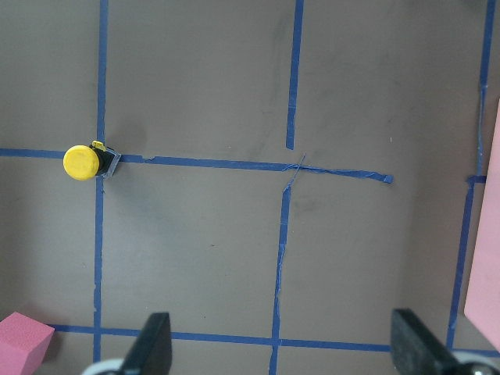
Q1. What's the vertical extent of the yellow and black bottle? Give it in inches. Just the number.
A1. 3.0

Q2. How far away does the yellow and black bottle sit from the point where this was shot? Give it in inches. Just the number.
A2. 15.4

